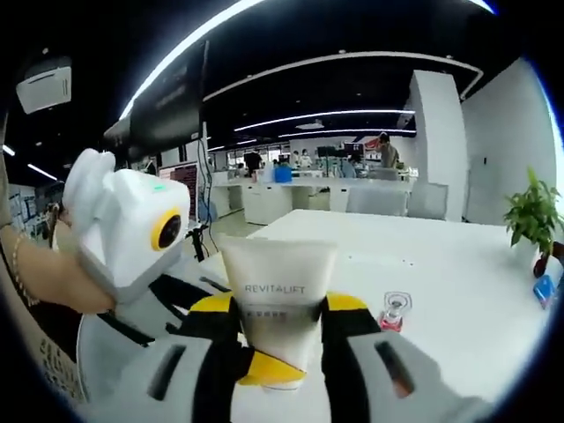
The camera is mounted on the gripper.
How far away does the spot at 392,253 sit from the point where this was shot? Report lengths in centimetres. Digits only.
58.3

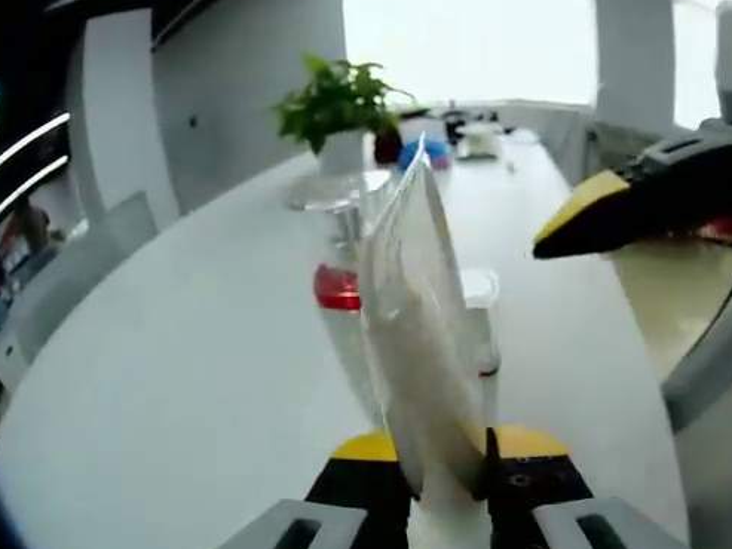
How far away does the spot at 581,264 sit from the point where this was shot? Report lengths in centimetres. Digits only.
31.4

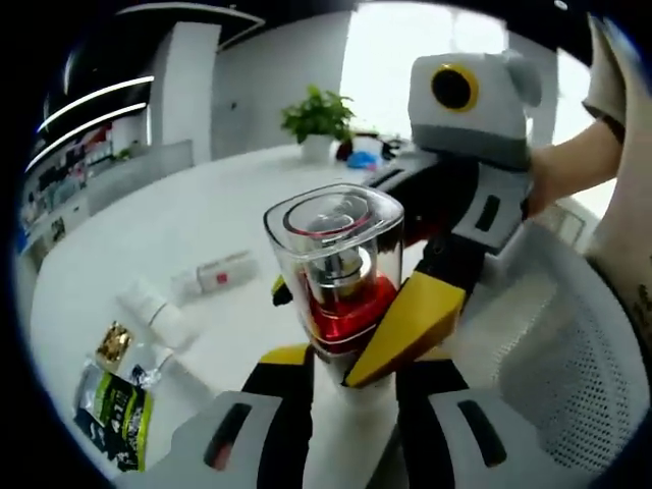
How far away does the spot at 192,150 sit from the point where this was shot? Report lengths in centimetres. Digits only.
136.6

